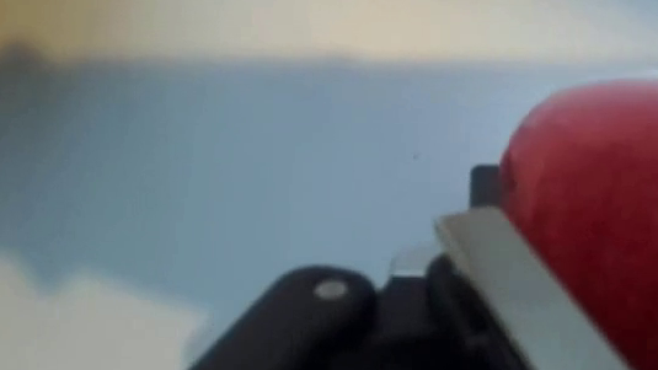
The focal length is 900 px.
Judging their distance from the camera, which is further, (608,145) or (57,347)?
(57,347)

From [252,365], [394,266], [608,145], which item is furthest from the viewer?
[394,266]

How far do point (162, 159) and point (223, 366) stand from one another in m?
0.09

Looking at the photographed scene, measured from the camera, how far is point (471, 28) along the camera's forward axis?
7.11 inches

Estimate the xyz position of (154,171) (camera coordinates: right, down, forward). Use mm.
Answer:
(-34, -3, 186)

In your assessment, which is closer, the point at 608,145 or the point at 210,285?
the point at 608,145

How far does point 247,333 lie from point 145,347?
86 millimetres

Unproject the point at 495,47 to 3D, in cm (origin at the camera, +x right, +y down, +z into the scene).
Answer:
(3.4, -2.8, 18.0)

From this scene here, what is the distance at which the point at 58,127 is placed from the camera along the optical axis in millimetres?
186

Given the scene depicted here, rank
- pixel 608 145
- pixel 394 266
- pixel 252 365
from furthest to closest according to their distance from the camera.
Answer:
pixel 394 266
pixel 608 145
pixel 252 365

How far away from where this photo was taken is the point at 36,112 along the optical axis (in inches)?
7.33

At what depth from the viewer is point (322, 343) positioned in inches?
4.14

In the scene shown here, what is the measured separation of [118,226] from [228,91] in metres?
0.03

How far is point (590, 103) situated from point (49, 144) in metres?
0.11

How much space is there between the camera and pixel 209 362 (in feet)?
0.34

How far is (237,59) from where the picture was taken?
183mm

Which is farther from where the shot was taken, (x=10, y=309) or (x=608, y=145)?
(x=10, y=309)

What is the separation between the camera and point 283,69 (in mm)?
183

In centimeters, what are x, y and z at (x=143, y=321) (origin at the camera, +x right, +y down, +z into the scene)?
(-3.6, 2.6, 18.8)

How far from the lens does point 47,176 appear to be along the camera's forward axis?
18.7cm

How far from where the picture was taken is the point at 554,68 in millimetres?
180

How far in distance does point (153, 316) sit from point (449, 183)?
64 mm

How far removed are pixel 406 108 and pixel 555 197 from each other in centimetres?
6.2
